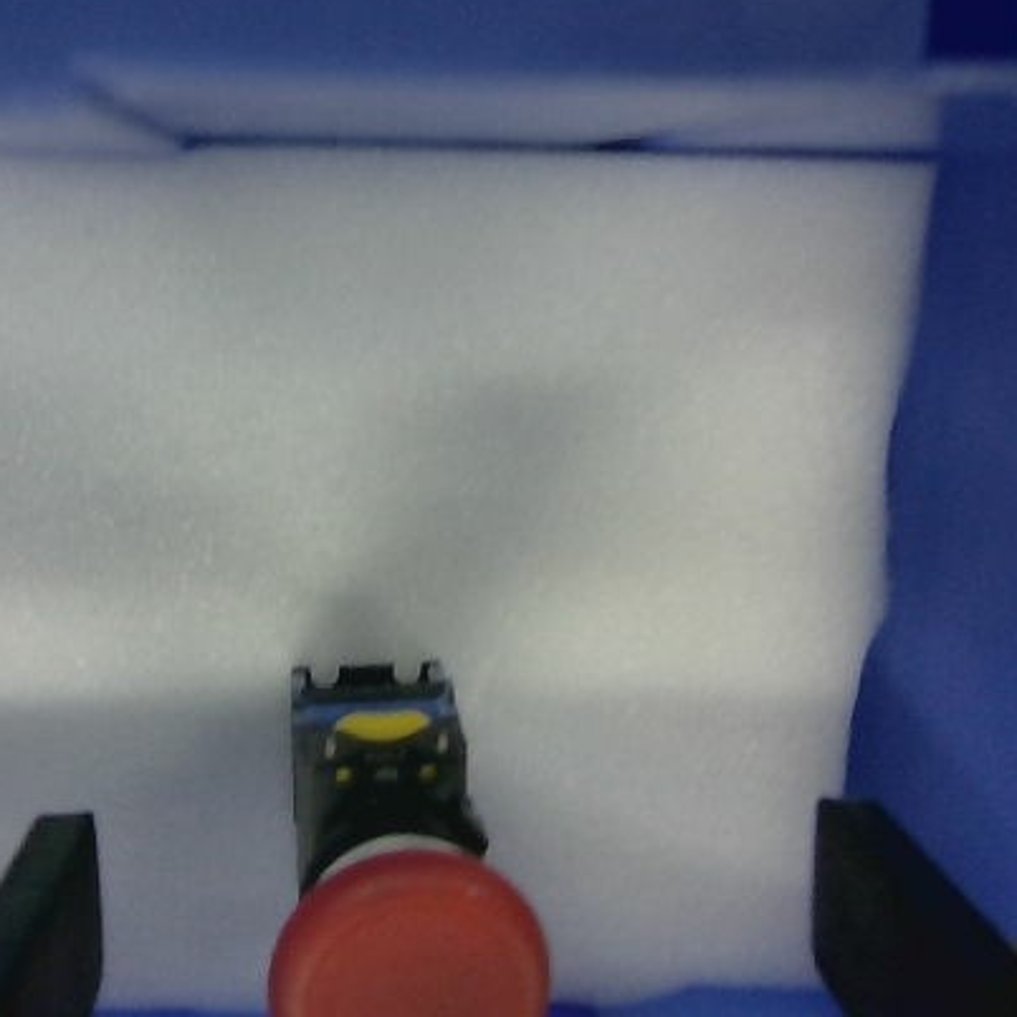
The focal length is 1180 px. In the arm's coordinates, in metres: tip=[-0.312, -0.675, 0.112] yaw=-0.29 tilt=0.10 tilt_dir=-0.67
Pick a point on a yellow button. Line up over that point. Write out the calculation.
Yellow button: pixel (398, 724)
Where the gripper would land: (411, 721)
Error right in the image ≈ -0.003 m
Error up in the image ≈ -0.001 m
Image right, in the arm's axes = (cos(yaw), sin(yaw)) = (cos(-0.29), sin(-0.29)) = (0.958, -0.286)
Image up, in the arm's axes = (-sin(yaw), cos(yaw)) = (0.286, 0.958)
Move = error right · image right + error up · image up = -0.003 · (0.958, -0.286) + (-0.001) · (0.286, 0.958) = (-0.003, 0.000) m
Goal = tip + move = (-0.312, -0.675) + (-0.003, 0.000) = (-0.315, -0.675) m
Length of the move = √((-0.003)² + 0.000²) = 0.003 m
Lined up before the move (within 0.02 m)? 0.003 < 0.02, so yes
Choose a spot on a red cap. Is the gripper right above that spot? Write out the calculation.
Red cap: pixel (411, 934)
Where the gripper would land: (411, 721)
Error right in the image ≈ -0.006 m
Error up in the image ≈ -0.015 m
Image right, in the arm's axes = (cos(yaw), sin(yaw)) = (cos(-0.29), sin(-0.29)) = (0.958, -0.286)
Image up, in the arm's axes = (-sin(yaw), cos(yaw)) = (0.286, 0.958)
Move = error right · image right + error up · image up = -0.006 · (0.958, -0.286) + (-0.015) · (0.286, 0.958) = (-0.010, -0.013) m
Goal = tip + move = (-0.312, -0.675) + (-0.010, -0.013) = (-0.322, -0.688) m
Length of the move = √((-0.010)² + (-0.013)²) = 0.016 m
Lined up (within 0.02 m)? 0.016 < 0.02, so yes
